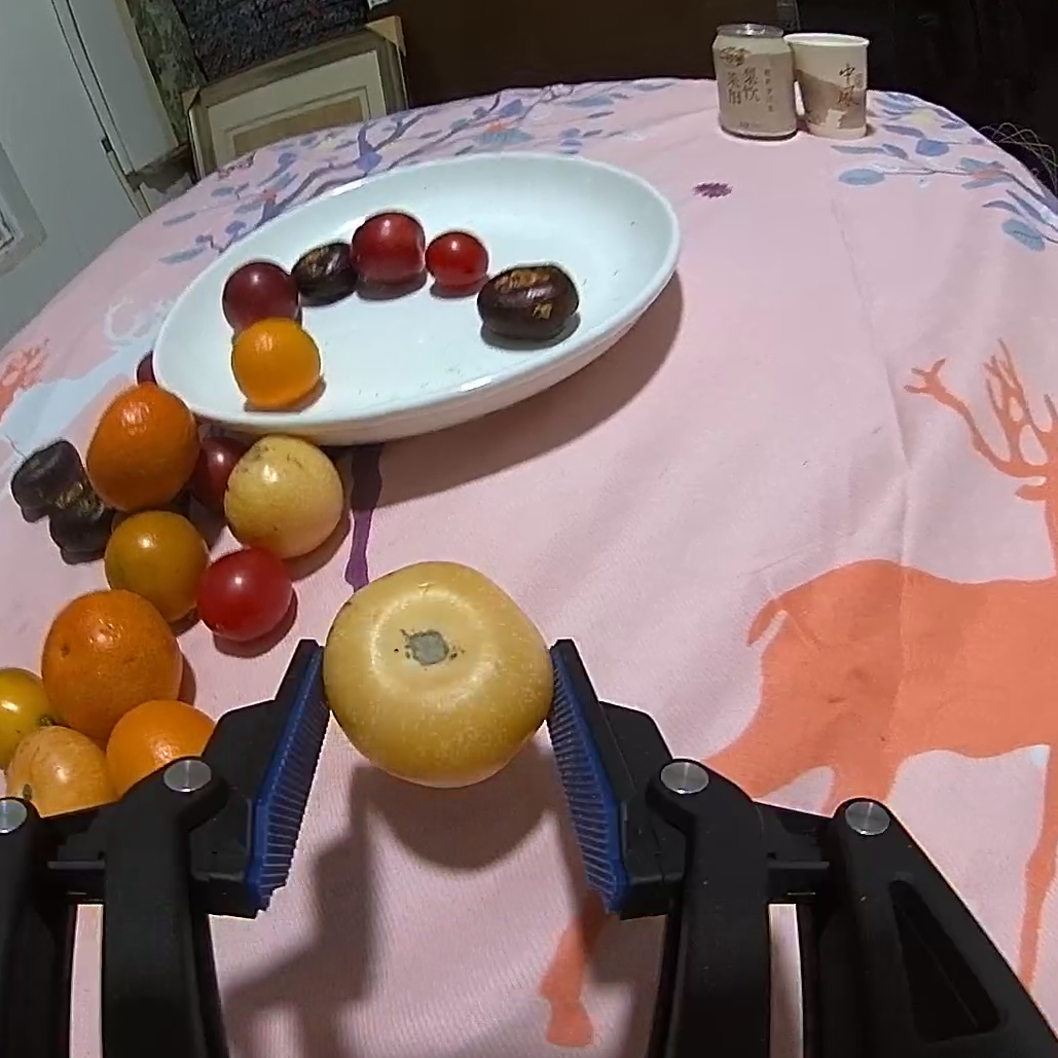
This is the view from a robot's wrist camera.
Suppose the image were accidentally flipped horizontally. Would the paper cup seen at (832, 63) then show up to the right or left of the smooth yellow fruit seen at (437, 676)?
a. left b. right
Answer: a
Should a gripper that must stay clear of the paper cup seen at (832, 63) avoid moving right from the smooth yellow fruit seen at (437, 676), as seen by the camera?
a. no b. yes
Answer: b
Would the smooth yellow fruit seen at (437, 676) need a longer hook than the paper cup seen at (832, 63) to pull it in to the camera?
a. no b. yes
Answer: a
